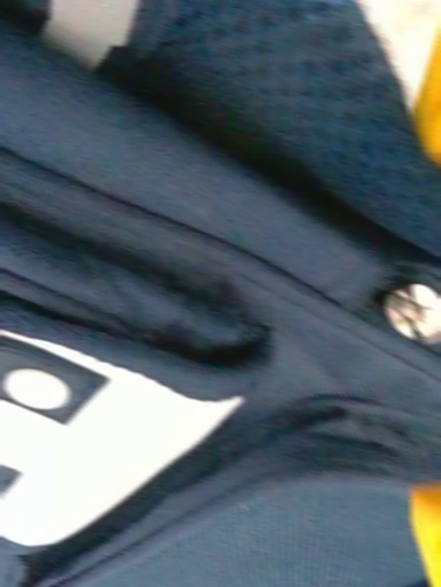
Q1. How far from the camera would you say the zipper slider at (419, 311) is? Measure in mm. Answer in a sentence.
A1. The estimated depth of the zipper slider at (419, 311) from the camera is 107 mm.

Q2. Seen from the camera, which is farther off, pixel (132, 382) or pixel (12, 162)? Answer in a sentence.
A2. Between pixel (132, 382) and pixel (12, 162), the more distant from the lens is pixel (132, 382).

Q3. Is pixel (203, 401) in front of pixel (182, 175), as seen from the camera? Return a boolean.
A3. False

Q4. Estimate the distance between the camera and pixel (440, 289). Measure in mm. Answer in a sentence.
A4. From the viewpoint of this photo, pixel (440, 289) is 105 mm away.

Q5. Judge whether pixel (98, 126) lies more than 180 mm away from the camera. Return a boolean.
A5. False

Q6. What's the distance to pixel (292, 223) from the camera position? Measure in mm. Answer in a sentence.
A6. The distance between the camera and pixel (292, 223) comes out to 96 mm.

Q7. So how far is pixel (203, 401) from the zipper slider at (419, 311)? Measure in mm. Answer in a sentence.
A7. Pixel (203, 401) and the zipper slider at (419, 311) are 41 mm apart.

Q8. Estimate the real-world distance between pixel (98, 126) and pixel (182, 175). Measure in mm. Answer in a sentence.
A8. Measured in 3D, the distance from pixel (98, 126) to pixel (182, 175) is 13 mm.

